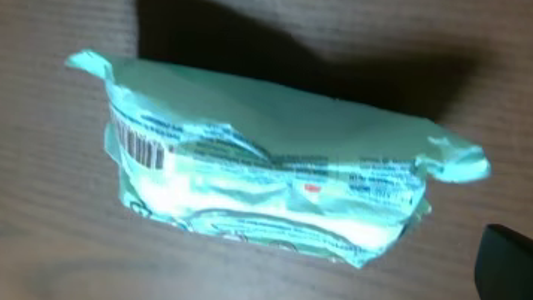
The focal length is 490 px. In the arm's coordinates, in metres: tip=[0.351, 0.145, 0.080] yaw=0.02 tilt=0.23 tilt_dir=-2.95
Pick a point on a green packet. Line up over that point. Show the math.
Green packet: at (270, 164)
Spot straight below the gripper: (259, 136)
Error right in the image ~ 0.004 m
Error up in the image ~ -0.007 m
Image right, in the arm's axes = (cos(yaw), sin(yaw)) = (cos(0.02), sin(0.02)) = (1.000, 0.020)
Image up, in the arm's axes = (-sin(yaw), cos(yaw)) = (-0.020, 1.000)
Move = error right * image right + error up * image up = 0.004 * (1.000, 0.020) + (-0.007) * (-0.020, 1.000) = (0.004, -0.007) m
Goal = tip + move = (0.351, 0.145) + (0.004, -0.007) = (0.355, 0.138) m
Length of the move = sqrt(0.004**2 + (-0.007)**2) = 0.008 m
Lined up before the move (within 0.02 m)? 0.008 < 0.02, so yes
